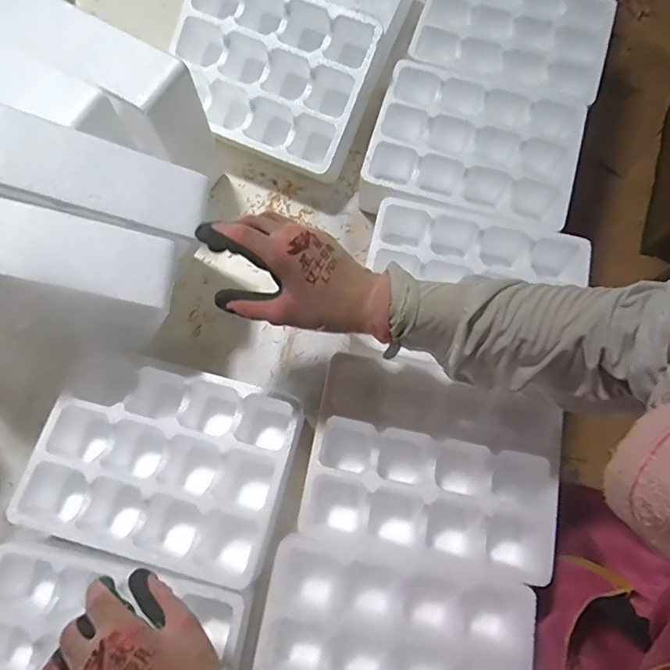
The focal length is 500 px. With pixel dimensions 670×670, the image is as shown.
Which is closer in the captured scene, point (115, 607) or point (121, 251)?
point (115, 607)

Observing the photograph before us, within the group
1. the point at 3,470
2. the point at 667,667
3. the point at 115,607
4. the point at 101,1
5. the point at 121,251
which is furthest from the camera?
the point at 101,1

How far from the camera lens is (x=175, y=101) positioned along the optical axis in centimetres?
50.7

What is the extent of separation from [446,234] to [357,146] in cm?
18.9

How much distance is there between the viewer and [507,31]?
0.663 m

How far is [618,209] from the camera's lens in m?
1.475

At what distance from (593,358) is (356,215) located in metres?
0.382

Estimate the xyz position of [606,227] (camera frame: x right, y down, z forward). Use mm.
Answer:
(799, -316, 1472)

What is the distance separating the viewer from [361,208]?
2.132 feet

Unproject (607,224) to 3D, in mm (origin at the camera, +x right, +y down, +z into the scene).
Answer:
(805, -326, 1473)

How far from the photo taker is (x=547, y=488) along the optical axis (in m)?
0.485

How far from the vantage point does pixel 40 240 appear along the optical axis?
1.333 ft

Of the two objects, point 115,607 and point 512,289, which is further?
point 512,289

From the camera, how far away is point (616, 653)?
443 mm

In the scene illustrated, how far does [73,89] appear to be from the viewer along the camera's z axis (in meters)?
0.484

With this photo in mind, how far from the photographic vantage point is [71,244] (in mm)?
417

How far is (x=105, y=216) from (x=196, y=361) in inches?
8.15

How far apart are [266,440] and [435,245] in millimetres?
314

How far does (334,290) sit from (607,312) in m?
0.191

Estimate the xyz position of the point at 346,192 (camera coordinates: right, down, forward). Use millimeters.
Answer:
(15, -189, 661)

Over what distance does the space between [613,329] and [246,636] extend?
0.436 m

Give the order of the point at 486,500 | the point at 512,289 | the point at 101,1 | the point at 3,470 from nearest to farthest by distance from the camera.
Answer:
the point at 512,289 → the point at 486,500 → the point at 3,470 → the point at 101,1

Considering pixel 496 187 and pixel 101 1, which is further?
pixel 101 1
